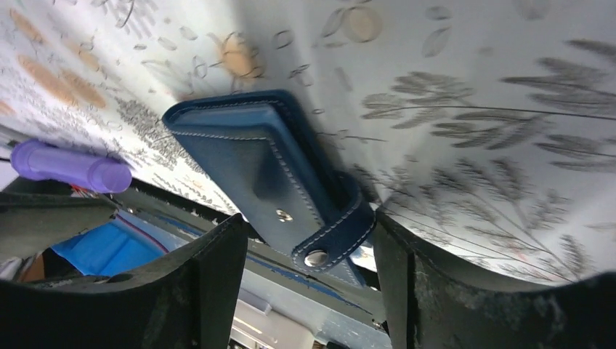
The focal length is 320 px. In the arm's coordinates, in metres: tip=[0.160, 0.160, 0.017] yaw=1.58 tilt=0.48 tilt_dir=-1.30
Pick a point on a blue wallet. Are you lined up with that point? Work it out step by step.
Blue wallet: at (245, 134)
Where the gripper would land: (309, 216)
Offset right in the image ≈ -0.025 m
Offset up in the image ≈ 0.047 m
Image right, in the arm's axes = (cos(yaw), sin(yaw)) = (cos(1.58), sin(1.58)) = (-0.009, 1.000)
Image up, in the arm's axes = (-sin(yaw), cos(yaw)) = (-1.000, -0.009)
Move = offset right × image right + offset up × image up = -0.025 × (-0.009, 1.000) + 0.047 × (-1.000, -0.009) = (-0.047, -0.025) m
Target = tip + move = (0.160, 0.160) + (-0.047, -0.025) = (0.113, 0.135) m
Distance to move = √((-0.047)² + (-0.025)²) = 0.053 m
Lined up (within 0.02 m)? 0.053 ≥ 0.02, so no
